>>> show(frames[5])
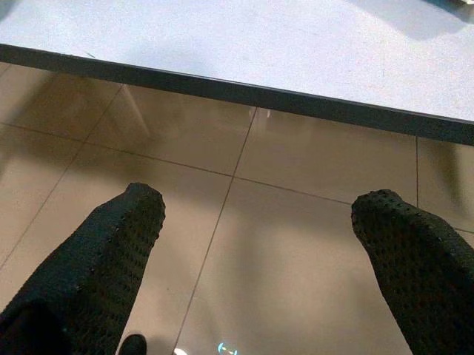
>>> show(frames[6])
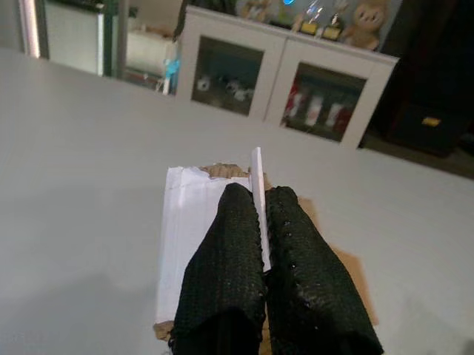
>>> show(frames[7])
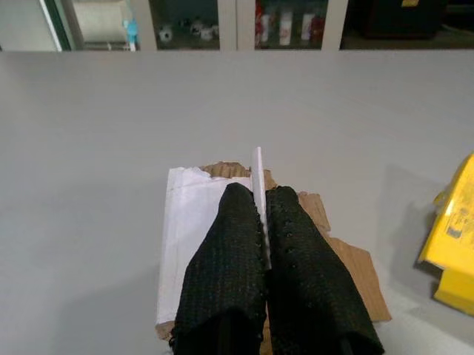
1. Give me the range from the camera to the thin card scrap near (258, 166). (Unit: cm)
11.8 cm
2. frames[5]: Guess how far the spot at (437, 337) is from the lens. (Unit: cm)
6.4 cm
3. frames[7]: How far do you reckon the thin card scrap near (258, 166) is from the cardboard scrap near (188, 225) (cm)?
3.8 cm
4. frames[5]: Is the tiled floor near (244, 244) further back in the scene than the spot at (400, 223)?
Yes
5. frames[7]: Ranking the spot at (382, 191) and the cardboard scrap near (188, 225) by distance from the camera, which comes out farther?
The spot at (382, 191)
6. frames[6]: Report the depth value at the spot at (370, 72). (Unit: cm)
99.4 cm
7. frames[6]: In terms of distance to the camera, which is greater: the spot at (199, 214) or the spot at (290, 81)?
The spot at (290, 81)
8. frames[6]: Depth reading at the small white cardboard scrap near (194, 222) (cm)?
12.8 cm
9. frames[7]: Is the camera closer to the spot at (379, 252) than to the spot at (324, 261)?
No
